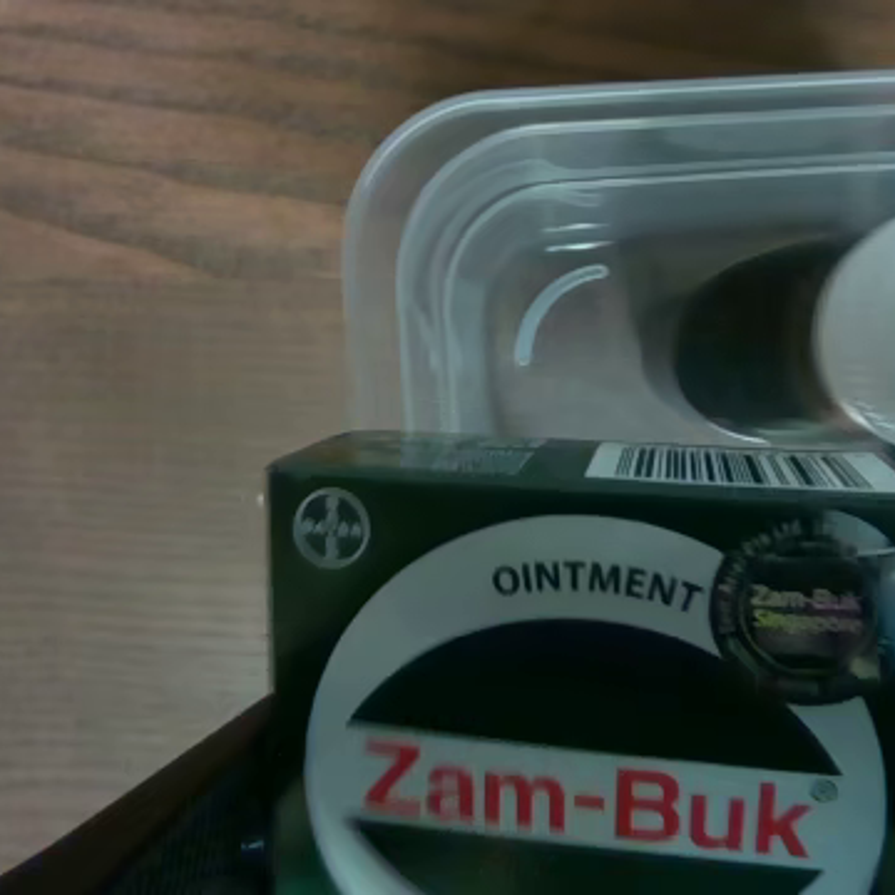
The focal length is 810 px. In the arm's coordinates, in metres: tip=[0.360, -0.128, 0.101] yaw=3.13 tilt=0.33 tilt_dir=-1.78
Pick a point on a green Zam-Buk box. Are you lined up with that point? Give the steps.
Green Zam-Buk box: pixel (600, 630)
Spot straight below the gripper: (556, 734)
Error right in the picture ≈ 0.003 m
Error up in the picture ≈ 0.020 m
Picture right, in the arm's axes = (cos(yaw), sin(yaw)) = (cos(3.13), sin(3.13)) = (-1.000, 0.012)
Picture up, in the arm's axes = (-sin(yaw), cos(yaw)) = (-0.012, -1.000)
Move = error right * picture right + error up * picture up = 0.003 * (-1.000, 0.012) + 0.020 * (-0.012, -1.000) = (-0.003, -0.020) m
Target = tip + move = (0.360, -0.128) + (-0.003, -0.020) = (0.357, -0.148) m
Distance to move = sqrt((-0.003)^2 + (-0.020)^2) = 0.02022 m
Lined up (within 0.02 m)? 0.02022 >= 0.02, so no
